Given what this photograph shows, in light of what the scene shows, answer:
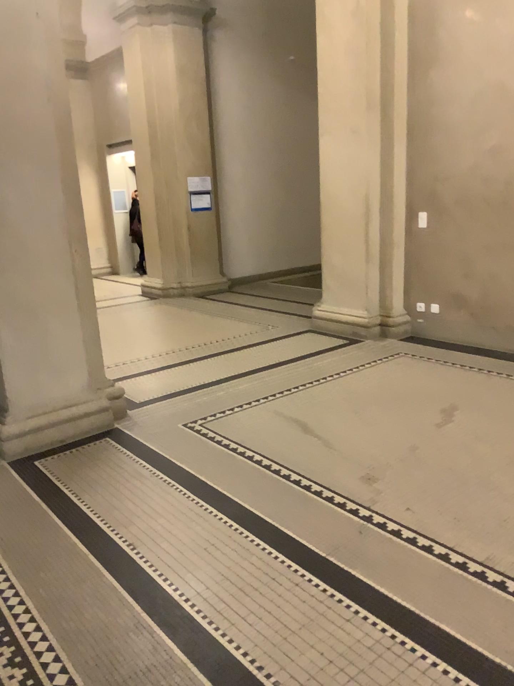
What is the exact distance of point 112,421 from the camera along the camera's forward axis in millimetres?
3865

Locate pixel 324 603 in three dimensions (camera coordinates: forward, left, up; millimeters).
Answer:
(2066, -249, -978)

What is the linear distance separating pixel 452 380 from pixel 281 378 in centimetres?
133

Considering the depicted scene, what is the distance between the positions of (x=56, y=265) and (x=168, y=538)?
1899mm

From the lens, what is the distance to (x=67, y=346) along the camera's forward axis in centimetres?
369

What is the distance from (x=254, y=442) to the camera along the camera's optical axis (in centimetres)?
346

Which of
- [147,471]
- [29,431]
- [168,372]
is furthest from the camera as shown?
[168,372]

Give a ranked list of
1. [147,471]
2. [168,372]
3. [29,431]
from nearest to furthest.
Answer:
1. [147,471]
2. [29,431]
3. [168,372]

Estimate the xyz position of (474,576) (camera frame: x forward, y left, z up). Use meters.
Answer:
(2.17, -0.84, -0.92)

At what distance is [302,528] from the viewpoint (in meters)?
2.55

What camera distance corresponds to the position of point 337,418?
12.3 ft

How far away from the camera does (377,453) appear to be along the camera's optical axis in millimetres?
3256

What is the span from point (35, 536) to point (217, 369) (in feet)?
7.87

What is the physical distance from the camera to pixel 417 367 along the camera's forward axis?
4.66m

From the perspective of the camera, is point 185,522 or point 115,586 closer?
point 115,586

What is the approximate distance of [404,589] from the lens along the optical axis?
212cm

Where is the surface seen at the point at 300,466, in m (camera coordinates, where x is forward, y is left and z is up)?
(3.13, -0.24, -0.73)

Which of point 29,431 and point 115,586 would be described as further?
point 29,431

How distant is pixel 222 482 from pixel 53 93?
96.2 inches

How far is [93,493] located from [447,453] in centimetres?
196

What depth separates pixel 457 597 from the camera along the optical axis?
6.77ft

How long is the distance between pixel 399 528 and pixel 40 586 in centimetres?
153
